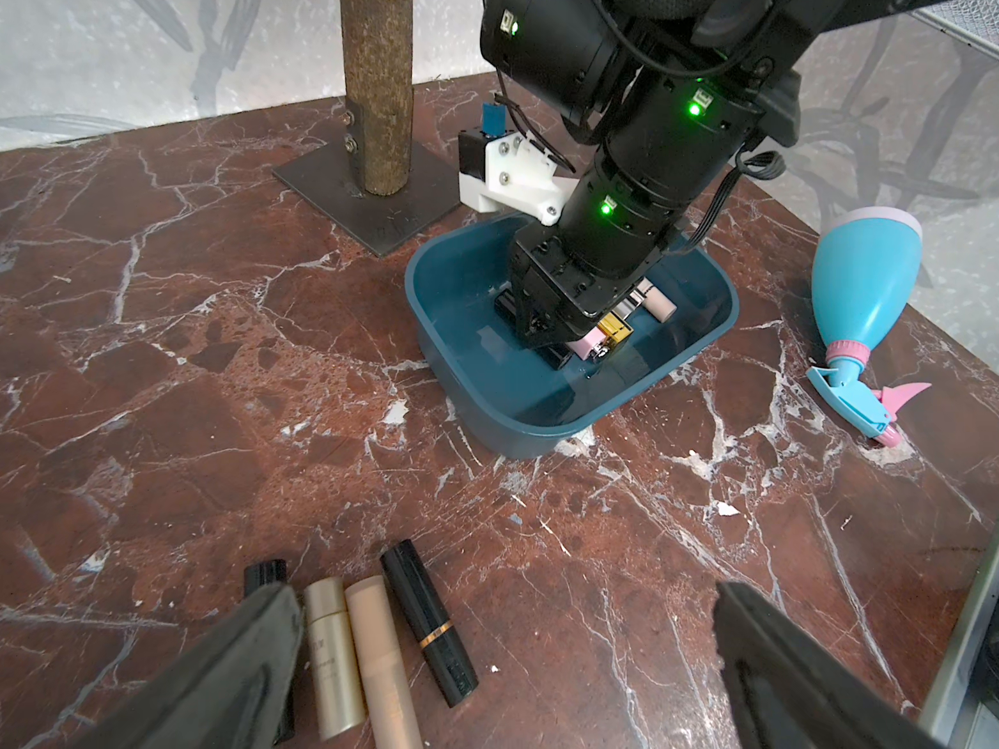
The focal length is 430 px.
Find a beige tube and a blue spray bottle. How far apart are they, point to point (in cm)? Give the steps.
Beige tube: pixel (387, 689), depth: about 20.8 cm
Blue spray bottle: pixel (869, 252), depth: about 40.7 cm
Difference across the image: about 47.3 cm
Depth difference = 40.7 - 20.8 = 19.9 cm
Distance = sqrt(difference across the image^2 + depth difference^2) = sqrt(47.3^2 + 19.9^2) = 51.3 cm
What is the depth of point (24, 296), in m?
0.297
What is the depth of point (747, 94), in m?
0.170
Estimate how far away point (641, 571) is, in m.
0.280
